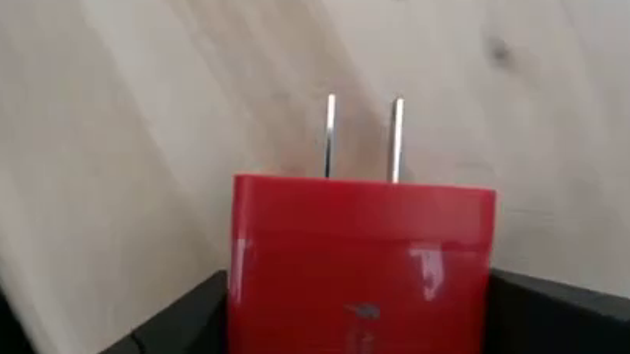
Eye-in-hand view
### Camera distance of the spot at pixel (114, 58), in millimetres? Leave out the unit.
113

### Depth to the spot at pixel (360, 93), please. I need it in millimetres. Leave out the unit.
112

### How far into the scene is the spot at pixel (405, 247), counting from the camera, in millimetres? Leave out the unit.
83

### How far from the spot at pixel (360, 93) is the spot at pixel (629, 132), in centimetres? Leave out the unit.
5.9

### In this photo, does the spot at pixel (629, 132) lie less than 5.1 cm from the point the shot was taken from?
no

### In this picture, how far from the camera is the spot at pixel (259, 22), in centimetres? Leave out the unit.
11.2

